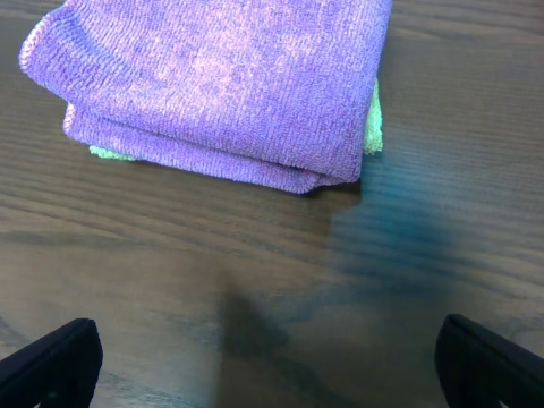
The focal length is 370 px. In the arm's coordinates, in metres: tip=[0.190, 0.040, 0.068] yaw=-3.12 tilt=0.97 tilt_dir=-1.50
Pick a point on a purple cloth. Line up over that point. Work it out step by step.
Purple cloth: pixel (214, 86)
Where the gripper would land: (269, 367)
Error right in the picture: about -0.020 m
Error up in the picture: about 0.098 m
Picture right, in the arm's axes = (cos(yaw), sin(yaw)) = (cos(-3.12), sin(-3.12)) = (-1.000, -0.022)
Picture up, in the arm's axes = (-sin(yaw), cos(yaw)) = (0.022, -1.000)
Move = error right * picture right + error up * picture up = -0.020 * (-1.000, -0.022) + 0.098 * (0.022, -1.000) = (0.022, -0.098) m
Target = tip + move = (0.190, 0.040) + (0.022, -0.098) = (0.212, -0.058) m
Length of the move = sqrt(0.022^2 + (-0.098)^2) = 0.100 m
Lined up before the move (within 0.02 m)? 0.100 >= 0.02, so no
